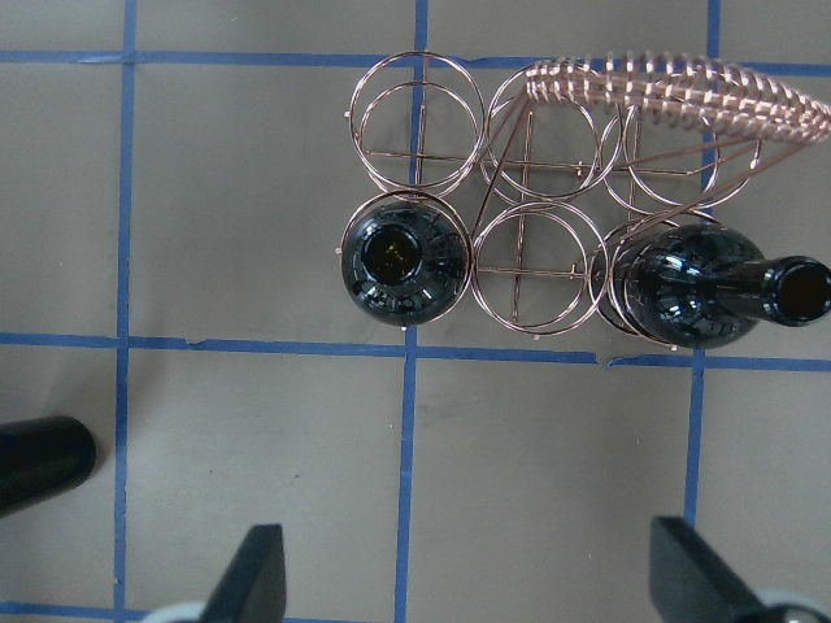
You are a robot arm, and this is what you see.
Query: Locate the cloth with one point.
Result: I can't find the cloth in this picture.
